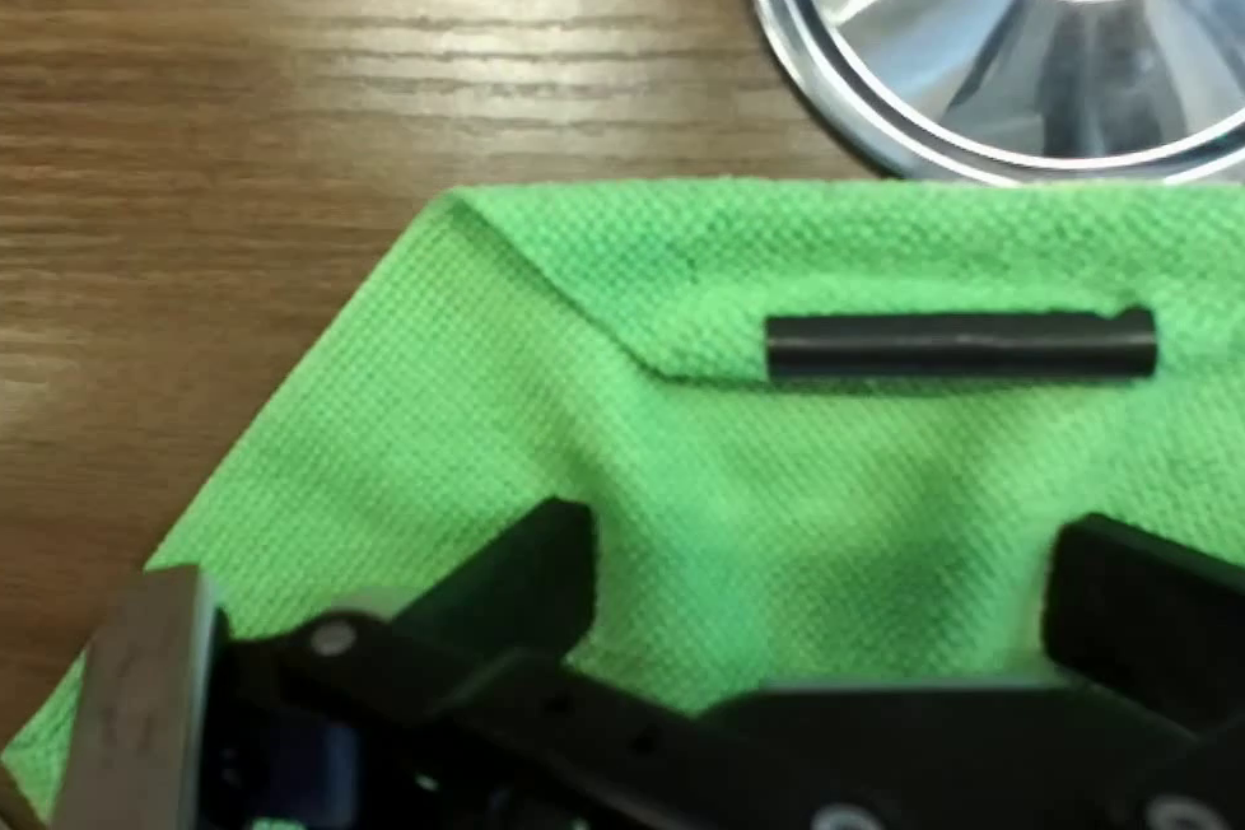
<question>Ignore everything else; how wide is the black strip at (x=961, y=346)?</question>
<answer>1.0 centimetres</answer>
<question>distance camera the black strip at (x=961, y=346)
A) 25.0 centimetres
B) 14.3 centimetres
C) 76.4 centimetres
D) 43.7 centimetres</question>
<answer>B</answer>
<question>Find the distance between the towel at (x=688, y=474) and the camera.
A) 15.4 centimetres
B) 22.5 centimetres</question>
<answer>A</answer>
